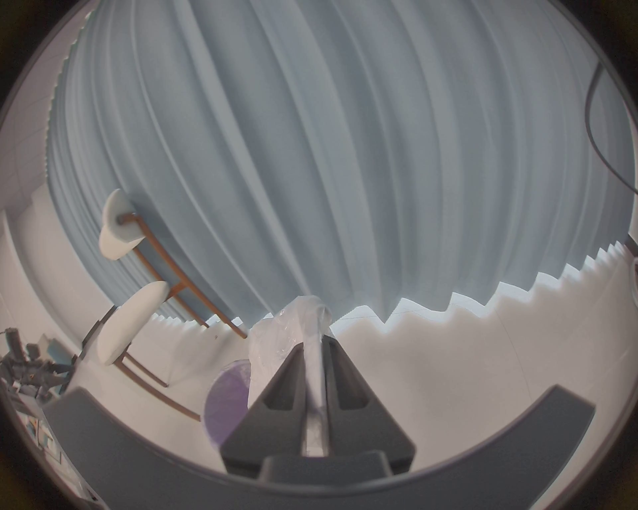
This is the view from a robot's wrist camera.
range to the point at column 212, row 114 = 325 mm.
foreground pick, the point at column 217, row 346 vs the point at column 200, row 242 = The point at column 200, row 242.
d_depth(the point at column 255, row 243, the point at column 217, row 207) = 94 mm.
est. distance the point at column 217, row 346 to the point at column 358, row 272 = 810 mm.
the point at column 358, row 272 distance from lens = 556 mm.
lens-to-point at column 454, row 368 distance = 372 mm.
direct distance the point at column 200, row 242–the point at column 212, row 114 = 423 mm.
